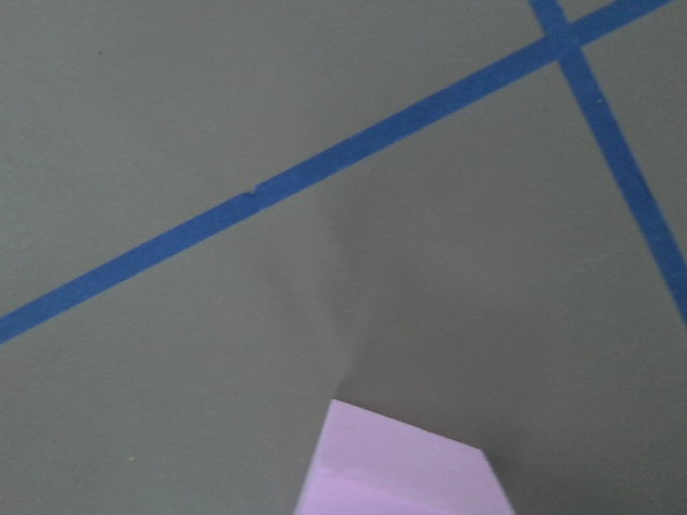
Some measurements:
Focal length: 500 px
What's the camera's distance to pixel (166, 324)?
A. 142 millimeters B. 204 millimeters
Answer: B
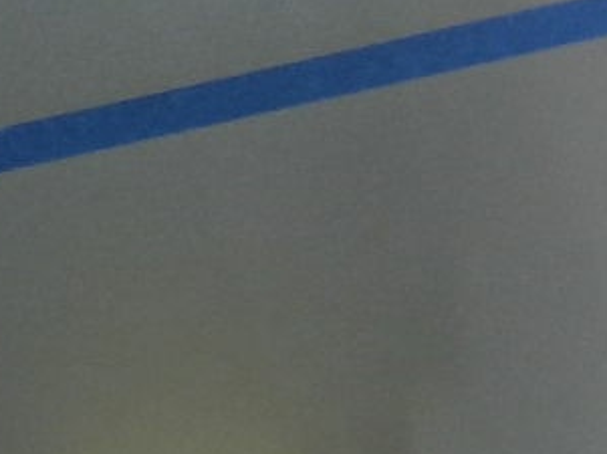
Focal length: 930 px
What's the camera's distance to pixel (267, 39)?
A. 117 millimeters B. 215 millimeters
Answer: B
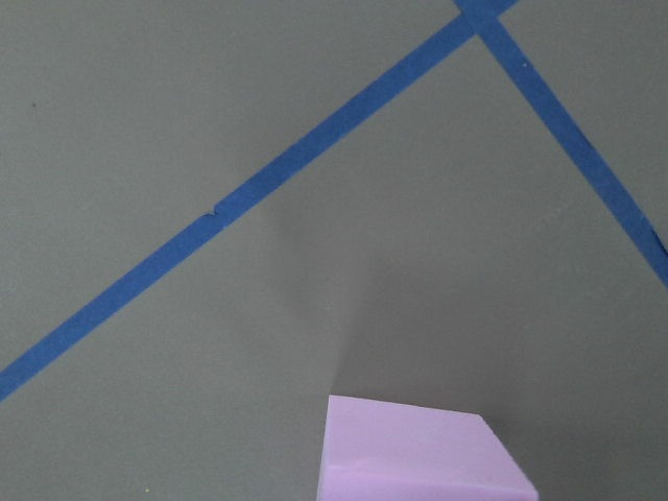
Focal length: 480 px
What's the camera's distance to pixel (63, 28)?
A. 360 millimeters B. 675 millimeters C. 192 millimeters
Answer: C
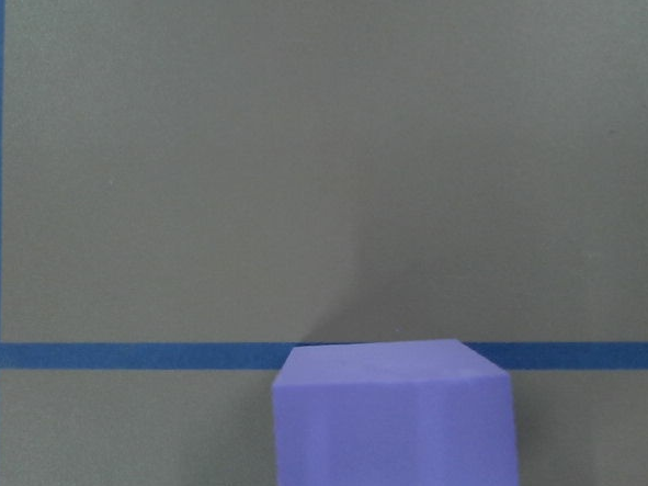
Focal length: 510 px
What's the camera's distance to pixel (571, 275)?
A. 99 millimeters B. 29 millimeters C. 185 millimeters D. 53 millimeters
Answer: C
